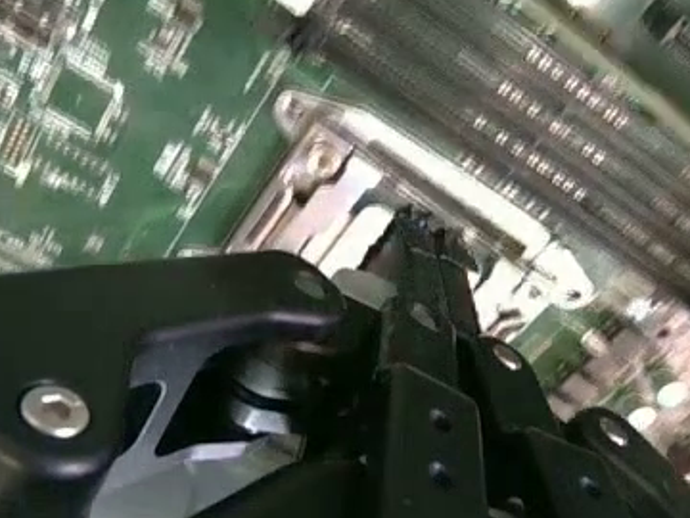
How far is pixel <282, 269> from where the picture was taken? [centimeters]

11.1 centimeters

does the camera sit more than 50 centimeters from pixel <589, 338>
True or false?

false

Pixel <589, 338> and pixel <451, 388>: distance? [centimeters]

13.6 centimeters

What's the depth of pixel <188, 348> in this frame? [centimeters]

9.2 centimeters

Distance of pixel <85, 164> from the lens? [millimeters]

205 millimeters

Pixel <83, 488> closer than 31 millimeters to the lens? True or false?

false

